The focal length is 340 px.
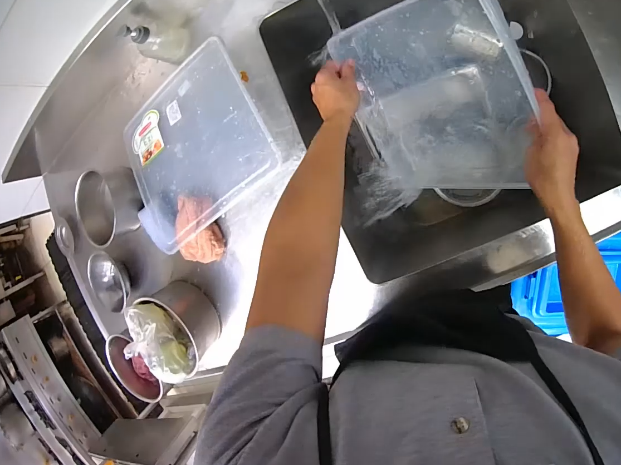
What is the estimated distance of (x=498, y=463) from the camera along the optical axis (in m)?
0.149

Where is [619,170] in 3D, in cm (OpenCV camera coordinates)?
(66.1, -13.5, 50.9)

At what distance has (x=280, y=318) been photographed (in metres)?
0.304

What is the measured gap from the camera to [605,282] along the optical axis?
300mm

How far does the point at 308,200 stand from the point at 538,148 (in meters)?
0.272

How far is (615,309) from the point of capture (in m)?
0.292

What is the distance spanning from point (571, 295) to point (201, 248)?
59.1 centimetres

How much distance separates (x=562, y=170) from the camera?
0.998 feet

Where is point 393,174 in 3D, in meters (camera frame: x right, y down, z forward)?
(0.145, -0.104, 0.586)

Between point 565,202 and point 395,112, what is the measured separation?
0.340m

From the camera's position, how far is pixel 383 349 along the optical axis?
0.305 meters

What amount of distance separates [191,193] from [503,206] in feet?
2.325

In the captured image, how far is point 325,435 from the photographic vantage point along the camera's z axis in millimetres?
205

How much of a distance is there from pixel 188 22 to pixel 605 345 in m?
0.830

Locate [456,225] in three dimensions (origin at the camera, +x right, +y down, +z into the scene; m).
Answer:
(0.328, -0.016, 0.725)

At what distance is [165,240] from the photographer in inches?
24.28

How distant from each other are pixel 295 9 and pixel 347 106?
250mm

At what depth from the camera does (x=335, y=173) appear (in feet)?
1.423
